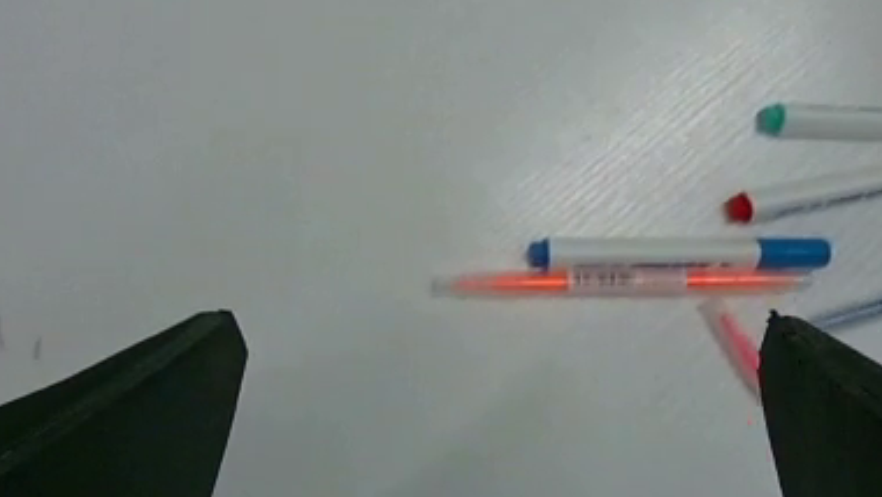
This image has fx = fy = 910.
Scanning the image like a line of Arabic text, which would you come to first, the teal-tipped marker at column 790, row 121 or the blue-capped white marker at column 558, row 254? the teal-tipped marker
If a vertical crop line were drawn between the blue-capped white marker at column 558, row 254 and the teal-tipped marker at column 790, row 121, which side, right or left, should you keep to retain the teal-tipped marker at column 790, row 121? right
